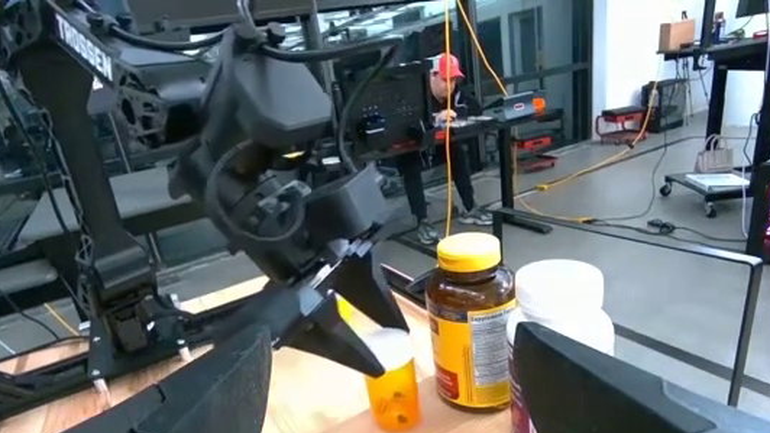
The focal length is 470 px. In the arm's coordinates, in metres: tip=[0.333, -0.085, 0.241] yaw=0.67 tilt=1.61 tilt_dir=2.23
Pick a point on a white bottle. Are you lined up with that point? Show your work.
White bottle: at (559, 283)
Where the gripper would land, going straight down: below the image
Error right in the image ≈ 0.104 m
Error up in the image ≈ 0.169 m
Image right, in the arm's axes = (cos(yaw), sin(yaw)) = (cos(0.67), sin(0.67)) = (0.784, 0.621)
Image up, in the arm's axes = (-sin(yaw), cos(yaw)) = (-0.621, 0.784)
Move = error right × image right + error up × image up = 0.104 × (0.784, 0.621) + 0.169 × (-0.621, 0.784) = (-0.023, 0.197) m
Target = tip + move = (0.333, -0.085) + (-0.023, 0.197) = (0.310, 0.112) m
Length of the move = √((-0.023)² + 0.197²) = 0.198 m
Lined up (within 0.02 m)? 0.198 ≥ 0.02, so no
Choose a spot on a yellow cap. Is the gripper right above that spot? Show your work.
Yellow cap: at (466, 251)
Where the gripper would land, going straight down: below the image
Error right in the image ≈ 0.061 m
Error up in the image ≈ 0.233 m
Image right, in the arm's axes = (cos(yaw), sin(yaw)) = (cos(0.67), sin(0.67)) = (0.784, 0.621)
Image up, in the arm's axes = (-sin(yaw), cos(yaw)) = (-0.621, 0.784)
Move = error right × image right + error up × image up = 0.061 × (0.784, 0.621) + 0.233 × (-0.621, 0.784) = (-0.097, 0.221) m
Target = tip + move = (0.333, -0.085) + (-0.097, 0.221) = (0.236, 0.136) m
Length of the move = √((-0.097)² + 0.221²) = 0.241 m
Lined up (within 0.02 m)? 0.241 ≥ 0.02, so no
